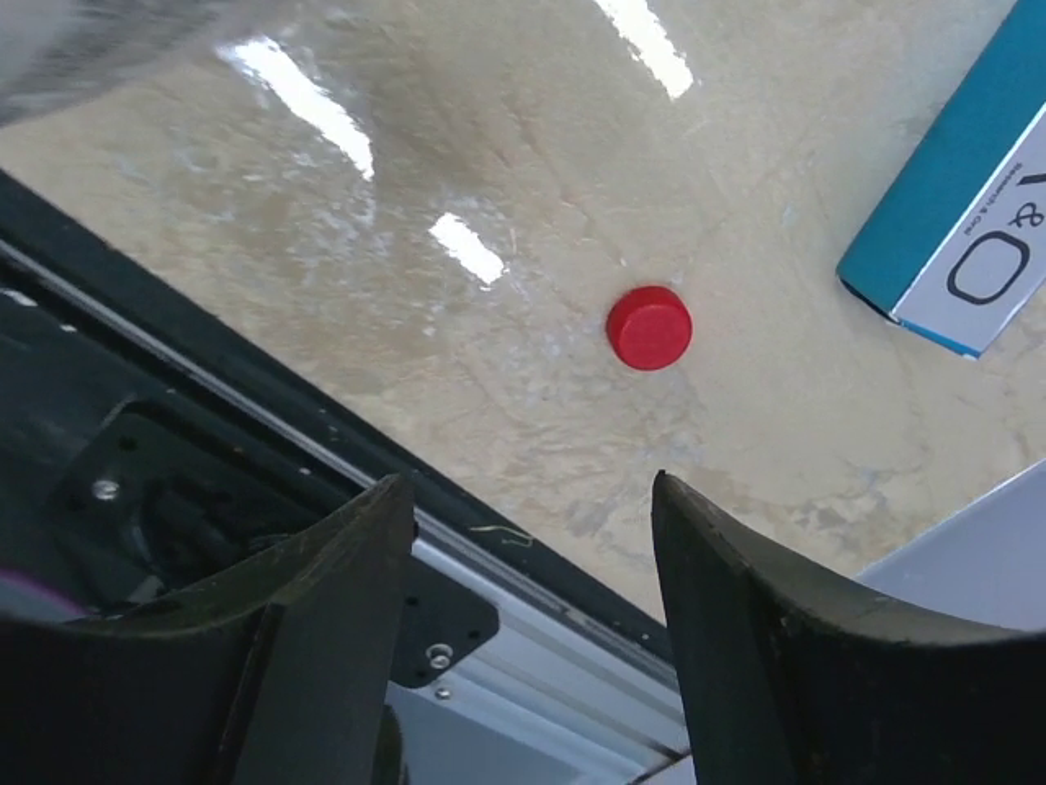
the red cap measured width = 3.1 centimeters.
